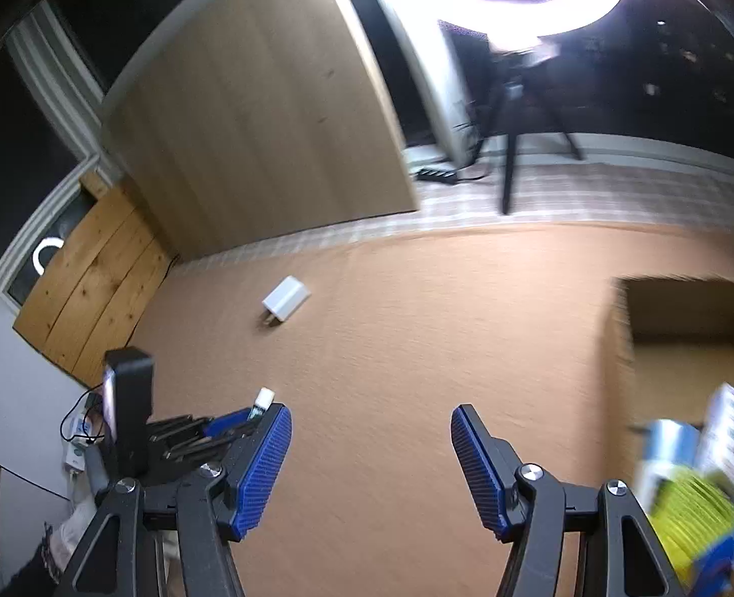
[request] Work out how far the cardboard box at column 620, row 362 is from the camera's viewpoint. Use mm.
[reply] 132
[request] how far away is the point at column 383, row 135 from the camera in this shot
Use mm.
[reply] 339
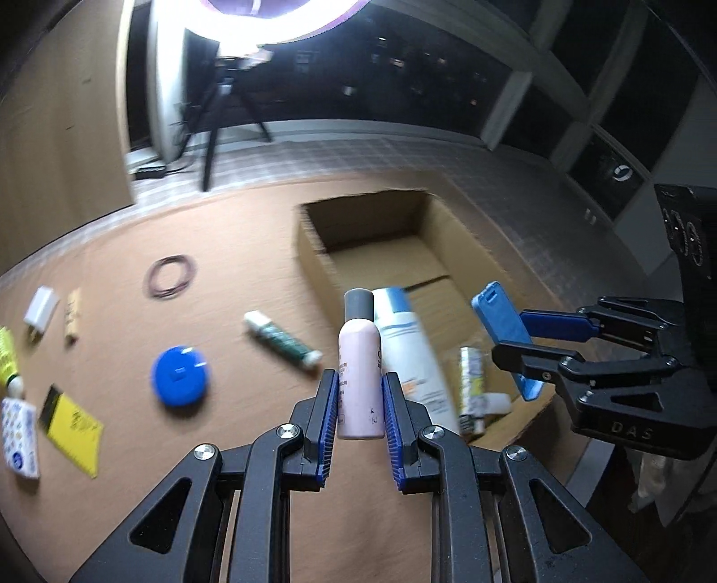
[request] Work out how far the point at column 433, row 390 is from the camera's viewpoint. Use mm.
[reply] 198
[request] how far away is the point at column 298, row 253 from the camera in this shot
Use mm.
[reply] 272
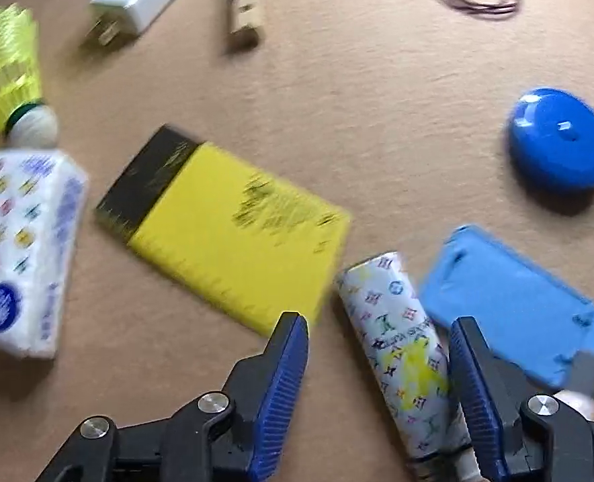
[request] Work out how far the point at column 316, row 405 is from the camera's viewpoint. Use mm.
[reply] 128
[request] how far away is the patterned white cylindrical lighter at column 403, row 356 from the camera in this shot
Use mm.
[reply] 119
